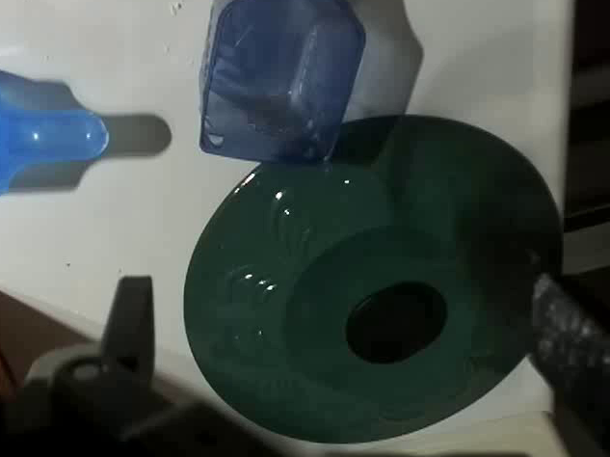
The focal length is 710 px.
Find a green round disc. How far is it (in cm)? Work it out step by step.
Position in the image: (369, 256)
Edge pixels: (199, 365), (550, 195)
Apparent span = √((550 - 199)² + (365 - 195)²) = 390 px
Real span ≈ 24.5 cm
Depth = focal length × real span / apparent span = 710 × 24.5 / 390 = 44.6 cm
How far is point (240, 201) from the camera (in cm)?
41.2
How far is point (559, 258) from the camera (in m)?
0.455
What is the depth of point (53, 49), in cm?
36.6
